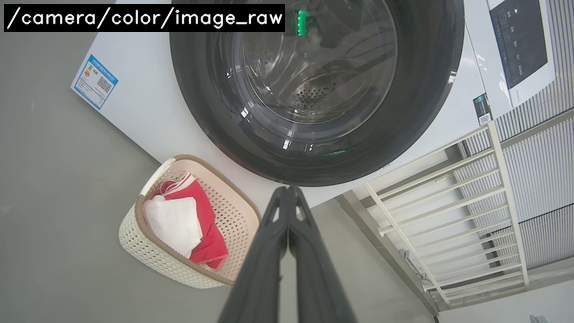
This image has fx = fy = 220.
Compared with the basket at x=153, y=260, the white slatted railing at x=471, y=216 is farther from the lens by sixty-one inches.
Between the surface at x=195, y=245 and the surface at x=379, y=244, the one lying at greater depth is the surface at x=379, y=244.
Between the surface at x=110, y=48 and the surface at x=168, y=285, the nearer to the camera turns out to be the surface at x=110, y=48.
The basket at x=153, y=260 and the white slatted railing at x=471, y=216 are ninety-seven inches apart.
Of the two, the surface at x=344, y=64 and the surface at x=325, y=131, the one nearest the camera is the surface at x=344, y=64.
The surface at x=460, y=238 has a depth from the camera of eighty-four inches.
